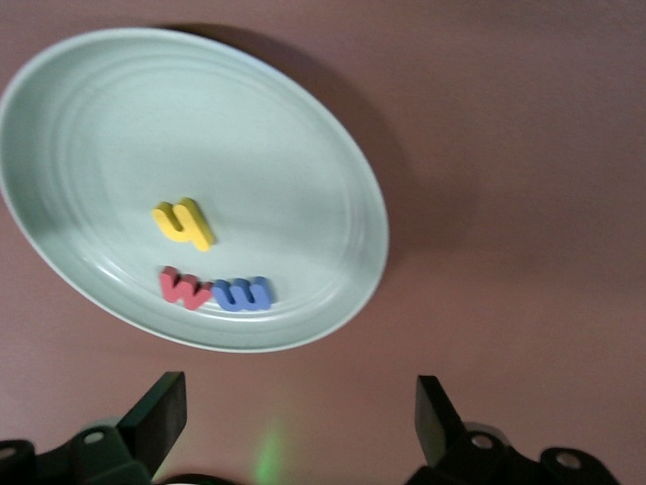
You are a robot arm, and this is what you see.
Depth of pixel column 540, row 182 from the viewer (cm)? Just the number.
19.6
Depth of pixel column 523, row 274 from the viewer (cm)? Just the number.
23.6
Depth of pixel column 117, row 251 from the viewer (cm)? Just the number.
24.7
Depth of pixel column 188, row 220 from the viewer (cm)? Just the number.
21.6
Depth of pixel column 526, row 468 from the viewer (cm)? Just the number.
10.1
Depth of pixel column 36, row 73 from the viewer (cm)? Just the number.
15.8
